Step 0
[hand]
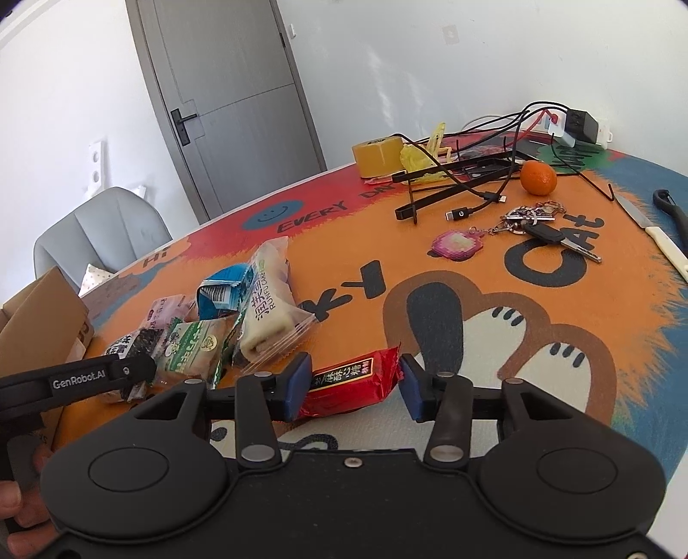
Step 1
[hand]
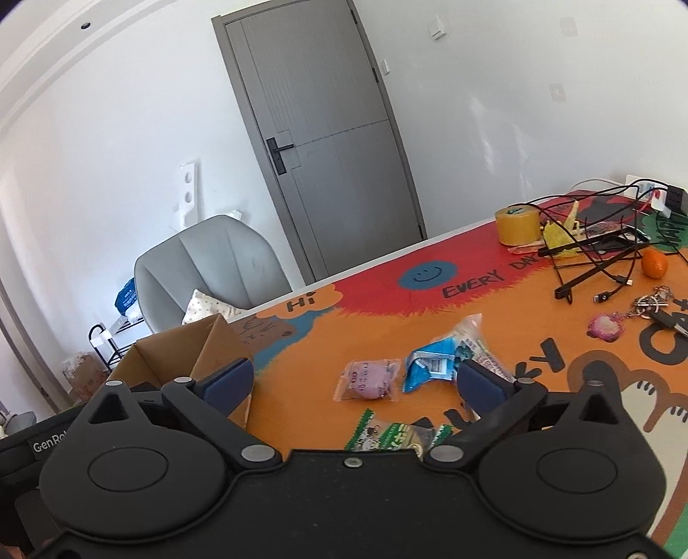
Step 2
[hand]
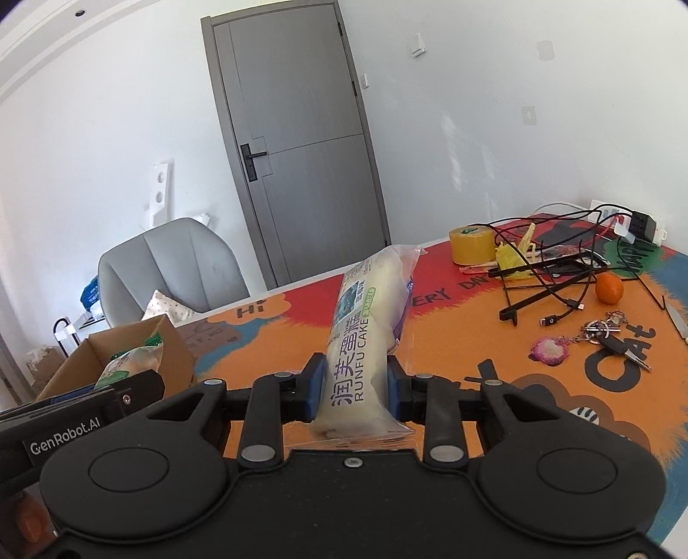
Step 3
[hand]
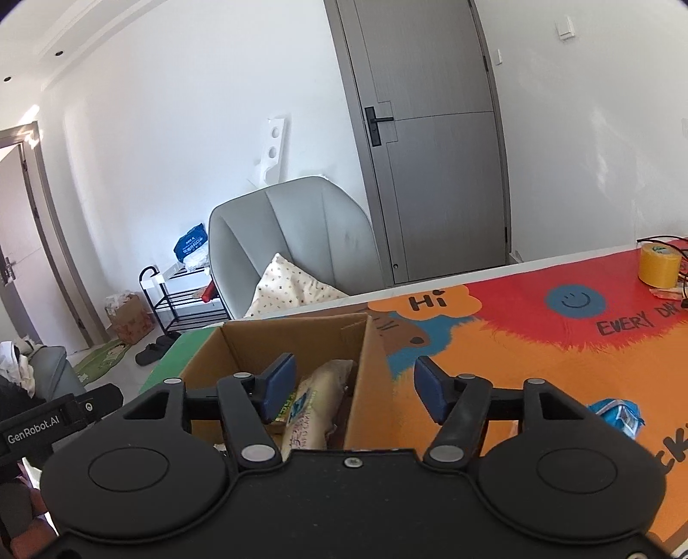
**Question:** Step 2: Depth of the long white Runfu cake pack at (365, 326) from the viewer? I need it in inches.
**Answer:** It's 5.1 inches away.

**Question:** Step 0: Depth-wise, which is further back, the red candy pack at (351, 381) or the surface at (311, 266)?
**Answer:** The surface at (311, 266) is further away.

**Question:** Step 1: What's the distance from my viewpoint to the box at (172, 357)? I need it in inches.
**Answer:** Depth: 14.1 inches.

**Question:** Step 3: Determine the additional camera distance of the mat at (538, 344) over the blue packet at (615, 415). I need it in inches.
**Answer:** Something like 5.6 inches.

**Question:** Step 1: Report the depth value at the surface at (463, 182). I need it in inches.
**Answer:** Its depth is about 53.0 inches.

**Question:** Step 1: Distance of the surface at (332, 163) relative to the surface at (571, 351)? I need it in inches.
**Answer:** About 70.1 inches.

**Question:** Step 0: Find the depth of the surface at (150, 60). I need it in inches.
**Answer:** That's 46.9 inches.

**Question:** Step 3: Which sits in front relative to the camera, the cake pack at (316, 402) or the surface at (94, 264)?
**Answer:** The cake pack at (316, 402), by the look of it.

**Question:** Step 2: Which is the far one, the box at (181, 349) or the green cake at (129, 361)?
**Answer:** The more distant is the box.

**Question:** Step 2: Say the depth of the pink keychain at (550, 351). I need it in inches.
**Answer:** The camera is 11.2 inches from the pink keychain at (550, 351).

